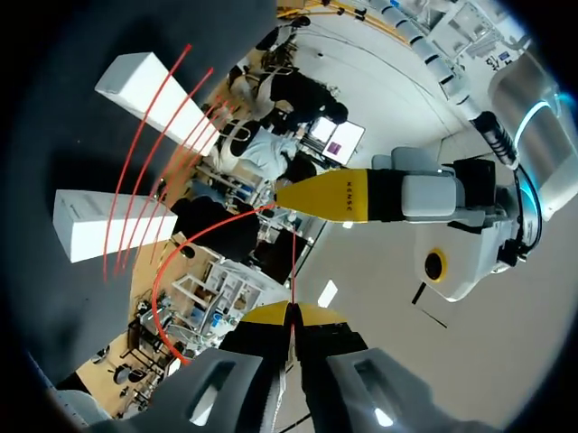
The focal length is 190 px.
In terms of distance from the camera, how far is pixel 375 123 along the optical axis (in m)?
2.916

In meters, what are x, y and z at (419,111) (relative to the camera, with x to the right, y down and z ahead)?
(1.827, -1.587, 1.976)

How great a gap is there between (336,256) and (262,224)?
2.729 m

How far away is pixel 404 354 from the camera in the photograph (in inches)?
47.69

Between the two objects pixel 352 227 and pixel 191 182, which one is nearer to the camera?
pixel 191 182

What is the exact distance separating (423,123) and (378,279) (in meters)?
2.473

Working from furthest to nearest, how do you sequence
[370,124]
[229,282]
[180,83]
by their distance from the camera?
[229,282] → [370,124] → [180,83]

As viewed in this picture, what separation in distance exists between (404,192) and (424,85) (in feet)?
8.752

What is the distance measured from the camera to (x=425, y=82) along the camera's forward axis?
4.634ft

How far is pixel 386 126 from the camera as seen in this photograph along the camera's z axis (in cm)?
284.3

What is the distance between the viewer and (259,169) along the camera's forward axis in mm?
1381

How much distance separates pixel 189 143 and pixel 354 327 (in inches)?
106.97

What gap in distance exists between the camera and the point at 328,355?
52 mm

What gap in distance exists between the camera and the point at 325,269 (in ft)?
15.065

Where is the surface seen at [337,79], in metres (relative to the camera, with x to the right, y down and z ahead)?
(0.673, -2.174, 2.294)

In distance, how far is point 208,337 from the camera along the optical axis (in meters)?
2.106

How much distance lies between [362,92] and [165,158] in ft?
9.817

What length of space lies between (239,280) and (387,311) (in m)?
3.498

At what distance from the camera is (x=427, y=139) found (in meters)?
2.416

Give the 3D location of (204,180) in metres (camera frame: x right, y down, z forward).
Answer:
(-1.134, -0.506, 2.203)

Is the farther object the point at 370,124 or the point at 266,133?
the point at 370,124

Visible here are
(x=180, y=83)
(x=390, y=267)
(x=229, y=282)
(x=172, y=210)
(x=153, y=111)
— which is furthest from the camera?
(x=229, y=282)

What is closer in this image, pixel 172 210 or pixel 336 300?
pixel 172 210
